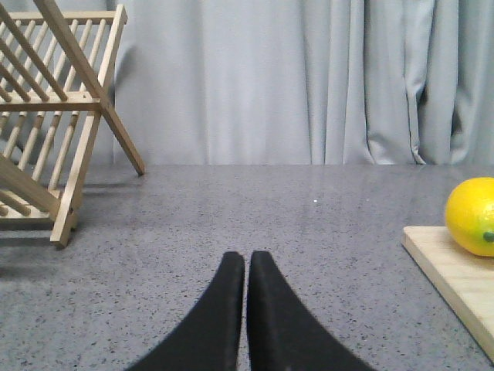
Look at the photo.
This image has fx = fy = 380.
How far forward must the end effector still travel before its fingertips draw level with the wooden rack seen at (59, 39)? Round it.
31 centimetres
How far laterally do the gripper fingers have to travel to be aligned with the lemon? Round it.
right 19 centimetres
How do I reposition the tool tip sideways and up or down so it's aimed at the wooden rack? Round it.
left 18 centimetres / up 6 centimetres
From the tips of the fingers, how far forward along the approach axis is the board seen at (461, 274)? Round it.
16 centimetres
what's the side-to-side gap from the fingers to the board
Round it.
right 17 centimetres
